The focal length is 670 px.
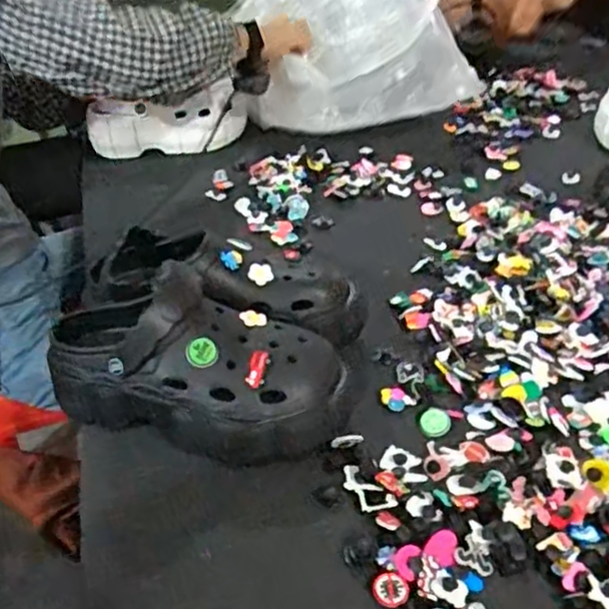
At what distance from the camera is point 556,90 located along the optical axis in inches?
48.26

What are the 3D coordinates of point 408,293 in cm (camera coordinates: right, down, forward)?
(11.0, -0.6, 75.9)

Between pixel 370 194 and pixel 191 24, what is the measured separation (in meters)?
0.308

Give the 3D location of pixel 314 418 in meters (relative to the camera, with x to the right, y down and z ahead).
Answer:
(0.007, 0.096, 0.550)

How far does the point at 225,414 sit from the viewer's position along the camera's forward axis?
547 millimetres

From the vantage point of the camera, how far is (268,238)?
0.872 meters

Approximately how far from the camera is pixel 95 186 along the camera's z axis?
1.137 m

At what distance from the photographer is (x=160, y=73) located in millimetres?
881

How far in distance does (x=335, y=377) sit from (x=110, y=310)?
0.734 ft

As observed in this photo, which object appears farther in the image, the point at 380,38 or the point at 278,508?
the point at 380,38

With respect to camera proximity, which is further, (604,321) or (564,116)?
(564,116)

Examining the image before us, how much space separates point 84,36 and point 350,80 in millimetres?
402

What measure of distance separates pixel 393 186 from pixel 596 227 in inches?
10.74

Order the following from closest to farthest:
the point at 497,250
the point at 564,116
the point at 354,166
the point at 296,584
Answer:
the point at 296,584 → the point at 497,250 → the point at 354,166 → the point at 564,116

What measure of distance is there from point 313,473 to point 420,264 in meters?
0.345

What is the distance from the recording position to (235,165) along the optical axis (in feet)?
3.550

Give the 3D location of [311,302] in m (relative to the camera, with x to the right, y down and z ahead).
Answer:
(0.004, 0.003, 0.643)

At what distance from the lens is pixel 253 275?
0.650 metres

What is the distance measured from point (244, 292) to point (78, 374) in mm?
172

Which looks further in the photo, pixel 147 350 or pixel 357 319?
pixel 357 319

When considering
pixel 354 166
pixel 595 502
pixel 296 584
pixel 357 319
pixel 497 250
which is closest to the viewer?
pixel 296 584

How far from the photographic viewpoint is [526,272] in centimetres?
74.9

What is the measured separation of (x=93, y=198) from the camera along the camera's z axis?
1.146m
